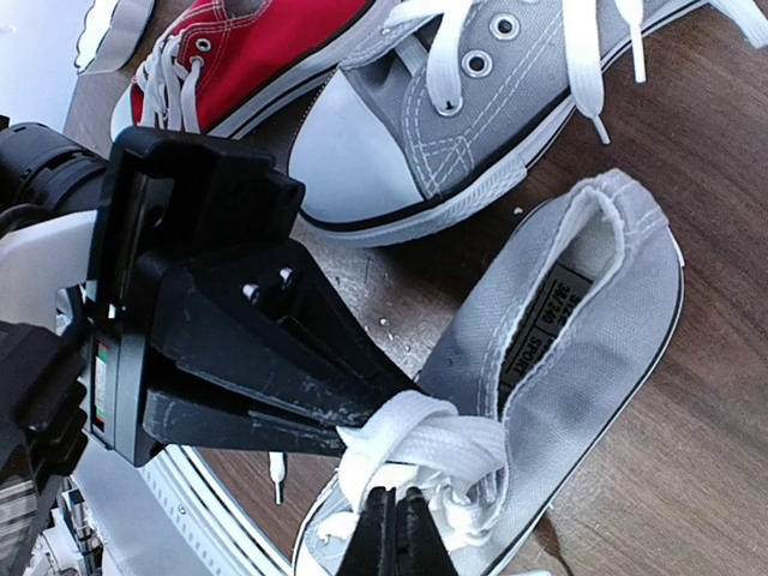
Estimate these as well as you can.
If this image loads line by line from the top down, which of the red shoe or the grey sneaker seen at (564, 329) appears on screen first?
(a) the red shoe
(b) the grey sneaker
(a) the red shoe
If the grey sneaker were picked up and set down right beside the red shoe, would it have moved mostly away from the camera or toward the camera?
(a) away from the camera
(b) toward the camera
(a) away from the camera
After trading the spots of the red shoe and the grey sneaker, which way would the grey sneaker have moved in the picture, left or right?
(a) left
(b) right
(a) left
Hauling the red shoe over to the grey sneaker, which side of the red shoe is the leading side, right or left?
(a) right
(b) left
(a) right
